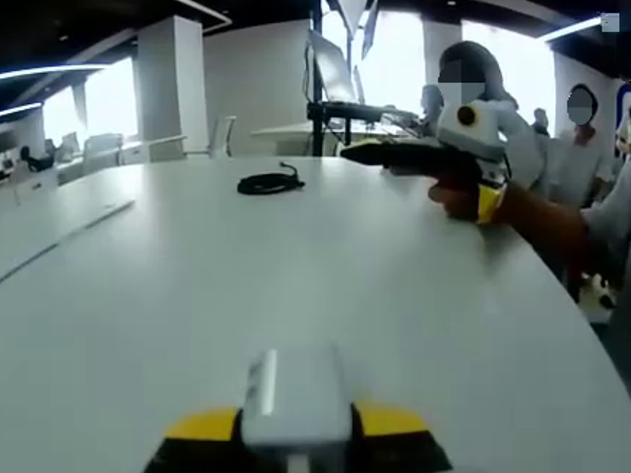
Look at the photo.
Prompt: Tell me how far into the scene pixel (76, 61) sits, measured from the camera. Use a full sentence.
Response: The z-distance from the camera to pixel (76, 61) is 373.3 cm.

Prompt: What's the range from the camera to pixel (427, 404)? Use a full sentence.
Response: Pixel (427, 404) is at a depth of 12.0 cm.

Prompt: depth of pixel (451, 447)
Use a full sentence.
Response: The camera sees pixel (451, 447) at a depth of 9.6 cm.

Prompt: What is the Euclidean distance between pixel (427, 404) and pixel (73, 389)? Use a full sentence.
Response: The straight-line distance between pixel (427, 404) and pixel (73, 389) is 18.6 cm.

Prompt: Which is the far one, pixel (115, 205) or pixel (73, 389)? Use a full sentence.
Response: In terms of distance to the camera, between pixel (115, 205) and pixel (73, 389) the larger belongs to pixel (115, 205).

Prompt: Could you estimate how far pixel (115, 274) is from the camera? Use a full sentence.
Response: The depth of pixel (115, 274) is 23.1 cm.

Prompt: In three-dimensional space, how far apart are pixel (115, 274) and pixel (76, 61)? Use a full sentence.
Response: The real-world distance between pixel (115, 274) and pixel (76, 61) is approximately 650.7 cm.

